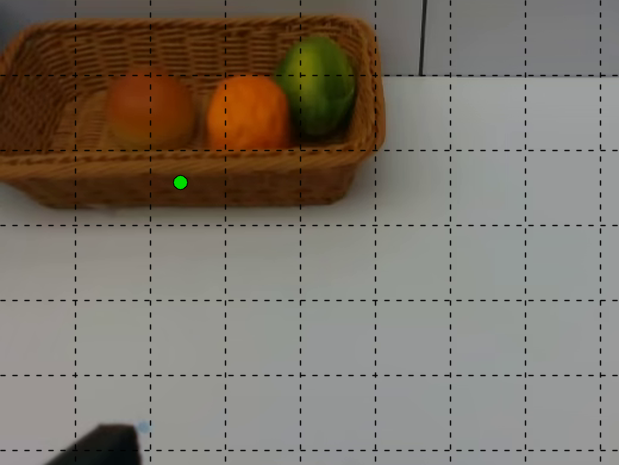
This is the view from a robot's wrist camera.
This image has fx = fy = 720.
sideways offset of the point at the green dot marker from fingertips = Left: 14.2 centimeters
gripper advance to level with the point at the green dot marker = 39.0 centimeters
